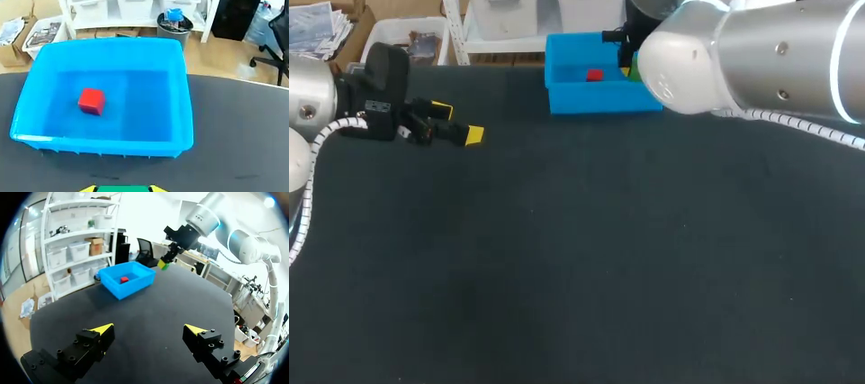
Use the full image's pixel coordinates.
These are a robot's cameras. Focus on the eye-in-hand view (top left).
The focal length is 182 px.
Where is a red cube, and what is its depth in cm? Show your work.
Position in the image: (92, 101)
Edge pixels: (89, 112), (94, 89)
Apparent span = √((94 - 89)² + (112 - 89)²) = 24 px
True span ≈ 3.5 cm
Depth = focal length × true span / apparent span = 182 × 3.5 / 24 = 26.5 cm
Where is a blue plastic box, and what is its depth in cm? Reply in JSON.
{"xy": [30, 117], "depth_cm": 24.1}
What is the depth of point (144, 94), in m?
0.29
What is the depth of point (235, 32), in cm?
126.9
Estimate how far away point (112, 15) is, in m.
1.22
